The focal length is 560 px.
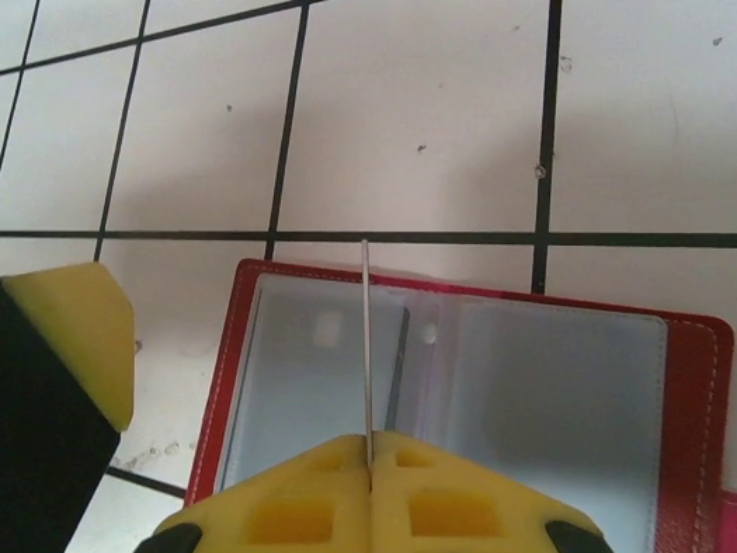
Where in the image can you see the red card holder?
(698,383)

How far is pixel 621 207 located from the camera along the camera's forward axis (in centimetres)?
15.7

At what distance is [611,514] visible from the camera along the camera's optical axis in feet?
0.469

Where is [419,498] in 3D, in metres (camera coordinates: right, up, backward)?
(0.006, -0.028, -0.071)

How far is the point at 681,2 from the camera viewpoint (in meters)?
0.159

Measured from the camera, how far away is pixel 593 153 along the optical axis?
163mm

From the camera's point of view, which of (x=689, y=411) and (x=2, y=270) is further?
(x=2, y=270)

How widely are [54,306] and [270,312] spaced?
11.2 cm

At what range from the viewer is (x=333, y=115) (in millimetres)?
208

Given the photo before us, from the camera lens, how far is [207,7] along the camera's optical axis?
252 mm

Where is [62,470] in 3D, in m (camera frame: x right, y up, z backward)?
(-0.051, -0.032, -0.091)

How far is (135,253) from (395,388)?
0.138m

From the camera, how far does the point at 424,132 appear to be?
0.622 feet

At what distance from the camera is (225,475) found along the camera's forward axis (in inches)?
7.92

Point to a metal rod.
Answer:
[367,341]

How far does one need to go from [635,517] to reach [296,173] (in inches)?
6.08

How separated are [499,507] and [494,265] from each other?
110 millimetres

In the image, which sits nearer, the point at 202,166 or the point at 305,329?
the point at 305,329

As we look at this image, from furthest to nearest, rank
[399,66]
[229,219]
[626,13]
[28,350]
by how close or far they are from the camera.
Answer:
[229,219] > [399,66] > [626,13] > [28,350]
